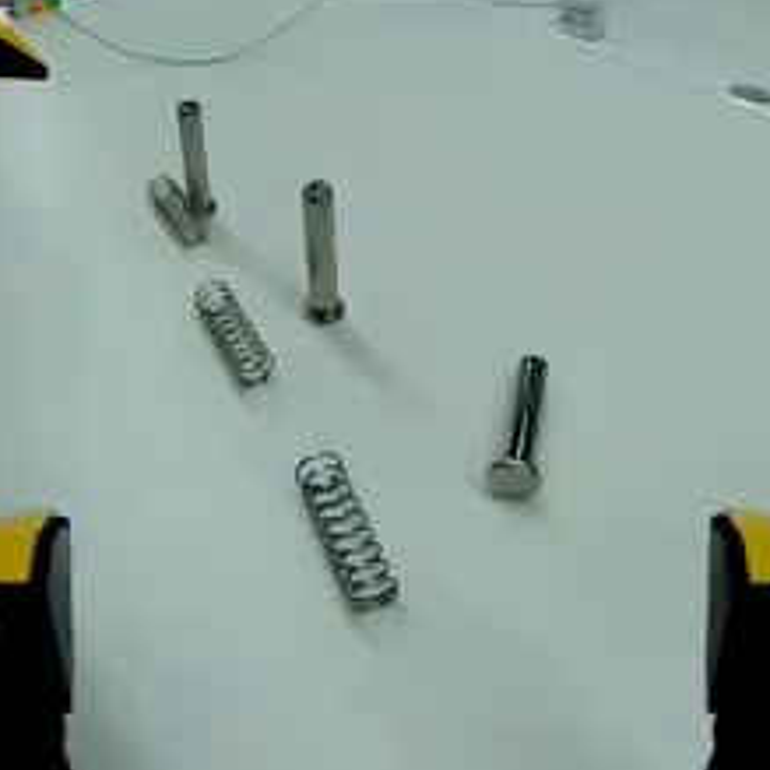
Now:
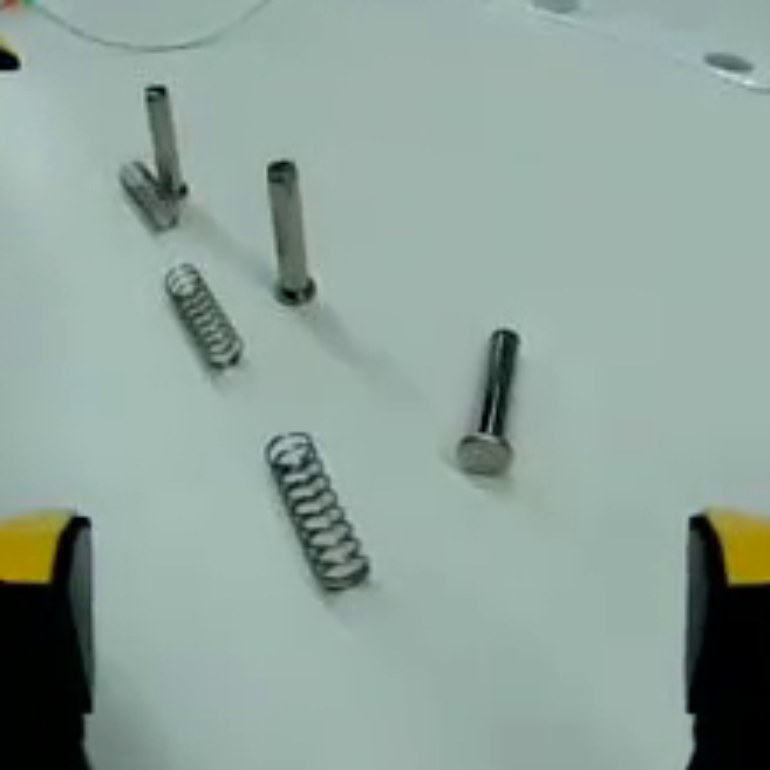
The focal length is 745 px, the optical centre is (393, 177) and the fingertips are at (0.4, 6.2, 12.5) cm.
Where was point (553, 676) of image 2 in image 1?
[572, 694]
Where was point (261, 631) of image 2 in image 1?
[284, 647]
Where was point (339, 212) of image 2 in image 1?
[366, 233]
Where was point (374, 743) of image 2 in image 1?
[395, 760]
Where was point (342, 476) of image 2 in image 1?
[371, 497]
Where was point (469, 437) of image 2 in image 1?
[498, 463]
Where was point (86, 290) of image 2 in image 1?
[112, 302]
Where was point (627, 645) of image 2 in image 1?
[642, 663]
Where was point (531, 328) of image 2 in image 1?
[557, 356]
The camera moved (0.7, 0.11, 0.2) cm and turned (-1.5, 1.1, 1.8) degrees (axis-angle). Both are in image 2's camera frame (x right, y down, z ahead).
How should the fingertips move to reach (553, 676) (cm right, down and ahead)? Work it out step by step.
Same point in image 1: (572, 694)
Lens distortion: too large to triangulate
Depth by eye ≈ 15.5 cm
Right of the camera ≈ 4.1 cm
Down from the camera ≈ 12.7 cm
Offset = (right, down, depth) - fingertips = (4.1, 12.7, 15.5) - (0.4, 6.2, 12.5) = (3.7, 6.5, 3.0) cm
Between the fingers? no
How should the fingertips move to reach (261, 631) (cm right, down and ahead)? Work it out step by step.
Same point in image 1: (284, 647)
Lens distortion: too large to triangulate
Depth by eye ≈ 16.9 cm
Right of the camera ≈ -3.5 cm
Down from the camera ≈ 12.1 cm
Offset = (right, down, depth) - fingertips = (-3.5, 12.1, 16.9) - (0.4, 6.2, 12.5) = (-3.9, 5.9, 4.4) cm
Between the fingers? no
